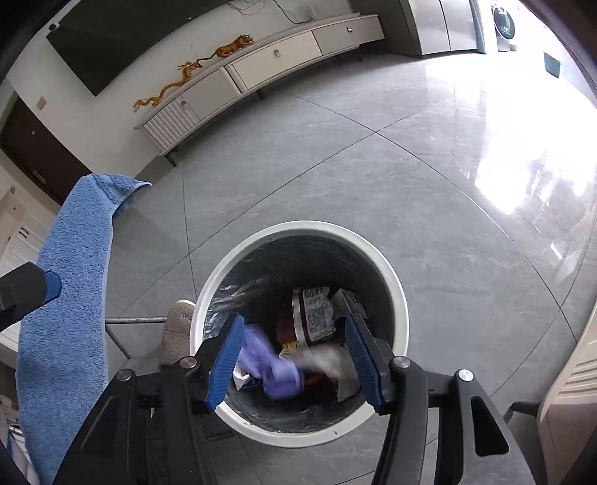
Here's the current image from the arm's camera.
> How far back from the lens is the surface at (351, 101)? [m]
0.868 m
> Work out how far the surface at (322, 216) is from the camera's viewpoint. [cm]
61.3 cm
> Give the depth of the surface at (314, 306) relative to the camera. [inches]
12.9 in
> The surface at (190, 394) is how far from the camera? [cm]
6.2 cm
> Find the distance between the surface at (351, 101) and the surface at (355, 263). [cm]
98.1 cm
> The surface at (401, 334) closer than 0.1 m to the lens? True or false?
false
